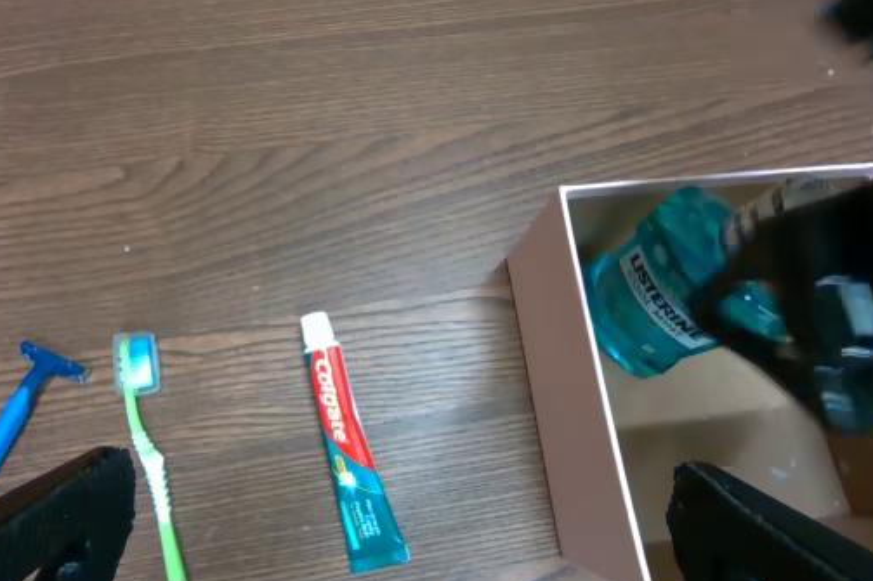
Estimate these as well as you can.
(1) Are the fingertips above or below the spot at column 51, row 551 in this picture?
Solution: above
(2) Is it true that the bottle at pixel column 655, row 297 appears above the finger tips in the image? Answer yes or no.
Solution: yes
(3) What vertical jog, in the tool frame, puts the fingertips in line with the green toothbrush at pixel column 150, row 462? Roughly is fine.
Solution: down: 16cm
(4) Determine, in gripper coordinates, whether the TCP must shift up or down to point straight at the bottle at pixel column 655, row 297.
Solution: down
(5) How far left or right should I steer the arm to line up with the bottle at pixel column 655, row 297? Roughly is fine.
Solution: right: 12cm
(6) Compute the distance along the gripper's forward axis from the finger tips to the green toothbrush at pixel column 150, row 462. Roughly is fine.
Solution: 17cm
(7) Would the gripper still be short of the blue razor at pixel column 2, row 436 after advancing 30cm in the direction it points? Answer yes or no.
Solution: no
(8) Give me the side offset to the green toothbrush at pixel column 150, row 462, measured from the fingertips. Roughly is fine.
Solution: left: 14cm
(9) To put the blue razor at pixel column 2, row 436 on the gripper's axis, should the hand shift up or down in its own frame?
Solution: down
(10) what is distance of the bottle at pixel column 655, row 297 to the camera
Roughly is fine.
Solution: 26cm
